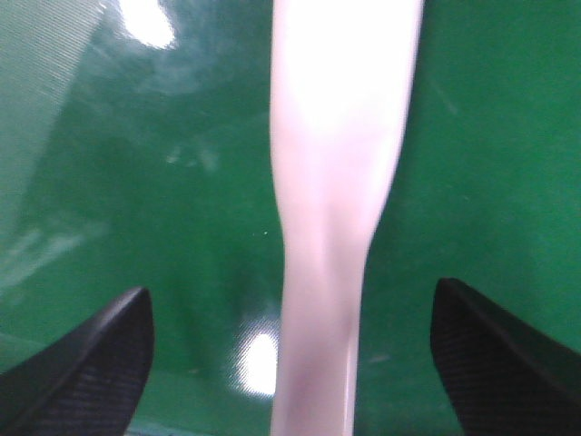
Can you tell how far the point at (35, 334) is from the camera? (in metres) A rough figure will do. 0.20 m
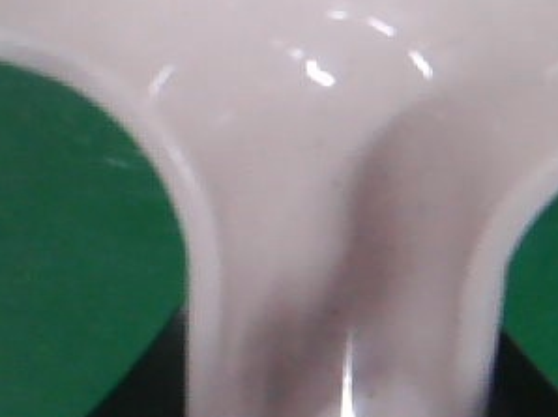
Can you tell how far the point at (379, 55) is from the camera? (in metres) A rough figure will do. 0.11 m
